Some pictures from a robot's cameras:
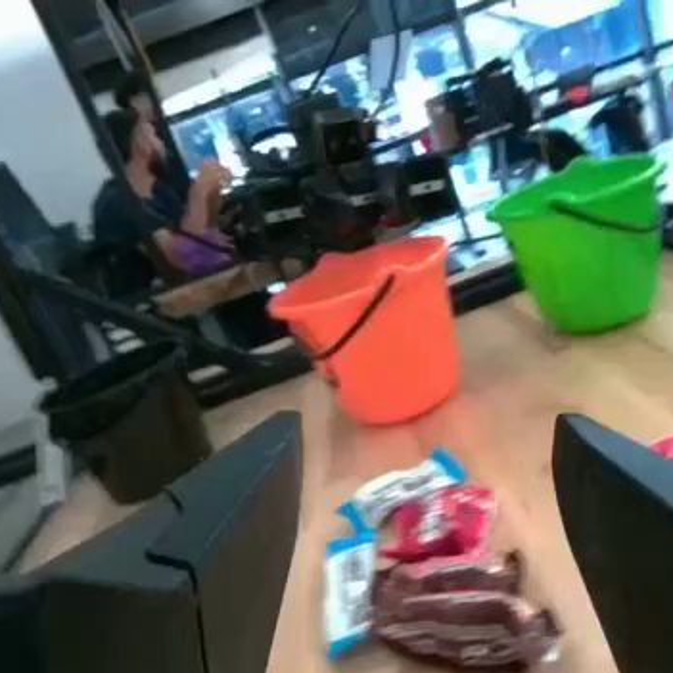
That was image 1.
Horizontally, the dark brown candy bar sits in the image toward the right.
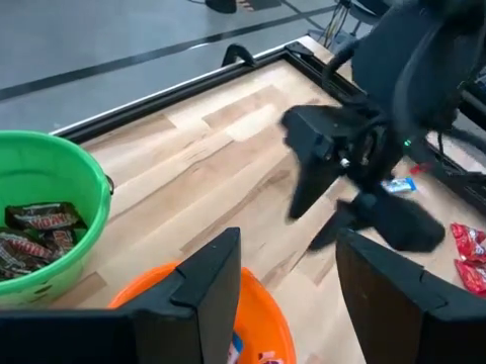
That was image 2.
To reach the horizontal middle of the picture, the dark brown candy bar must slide right.
